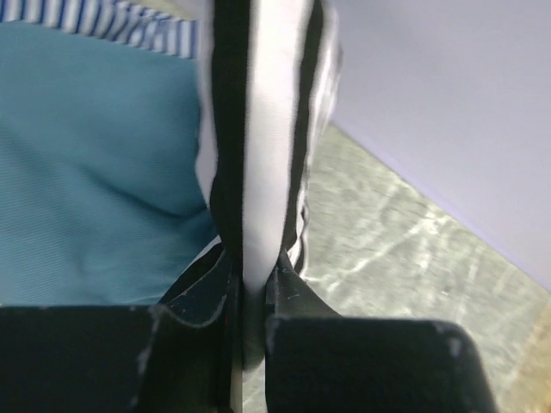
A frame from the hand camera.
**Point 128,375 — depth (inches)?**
1.2

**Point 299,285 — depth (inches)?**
3.7

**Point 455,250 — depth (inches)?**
18.2

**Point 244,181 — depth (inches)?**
3.9

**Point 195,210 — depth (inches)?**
10.1

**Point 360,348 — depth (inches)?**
1.2

